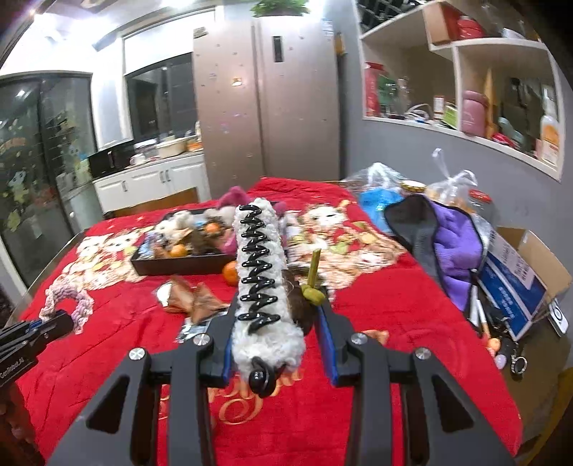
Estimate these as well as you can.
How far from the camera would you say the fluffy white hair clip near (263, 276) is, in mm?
Its depth is about 109mm.
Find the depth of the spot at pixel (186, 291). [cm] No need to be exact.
Looks like 29cm.
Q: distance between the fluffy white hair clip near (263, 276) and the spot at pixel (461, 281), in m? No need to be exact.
My estimate is 0.34m.
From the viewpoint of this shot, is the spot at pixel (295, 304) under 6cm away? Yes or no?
No.
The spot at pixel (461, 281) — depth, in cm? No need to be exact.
I'd estimate 26cm.
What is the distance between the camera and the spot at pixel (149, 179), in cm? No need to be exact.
The spot at pixel (149, 179) sits about 168cm away.
